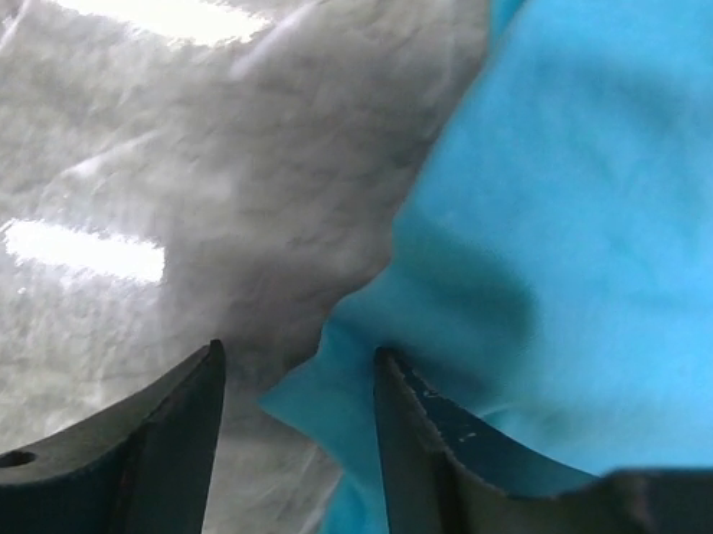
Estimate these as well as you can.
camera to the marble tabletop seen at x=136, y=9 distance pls 4.8 inches.
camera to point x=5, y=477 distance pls 2.3 inches.
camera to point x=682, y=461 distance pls 6.0 inches.
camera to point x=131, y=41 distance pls 4.9 inches.
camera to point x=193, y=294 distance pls 5.6 inches.
